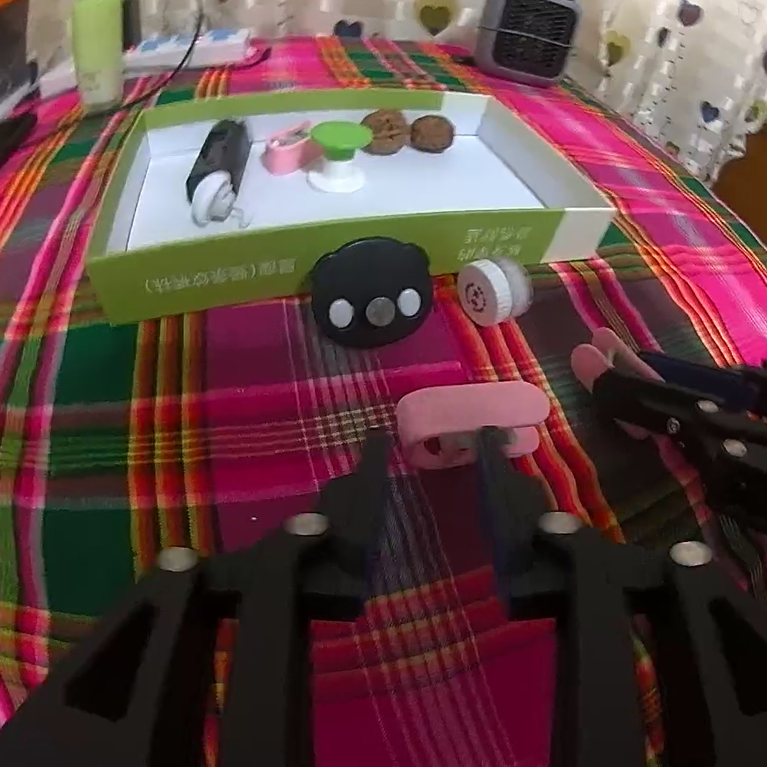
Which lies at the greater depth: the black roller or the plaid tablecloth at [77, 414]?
The black roller
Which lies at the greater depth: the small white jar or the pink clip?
The small white jar
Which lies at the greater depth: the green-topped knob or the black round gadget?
The green-topped knob
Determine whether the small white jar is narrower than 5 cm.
Yes
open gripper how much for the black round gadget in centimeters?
About 4.7 cm
